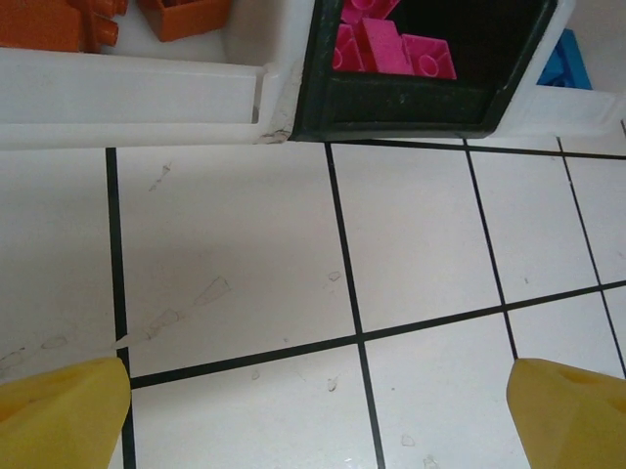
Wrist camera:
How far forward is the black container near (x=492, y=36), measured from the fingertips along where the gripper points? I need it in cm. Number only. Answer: 14.4
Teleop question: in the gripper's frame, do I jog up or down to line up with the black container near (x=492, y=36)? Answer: up
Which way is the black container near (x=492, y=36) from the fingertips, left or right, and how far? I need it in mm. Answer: 87 right
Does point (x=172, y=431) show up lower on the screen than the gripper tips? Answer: yes
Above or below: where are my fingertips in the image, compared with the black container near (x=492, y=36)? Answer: below
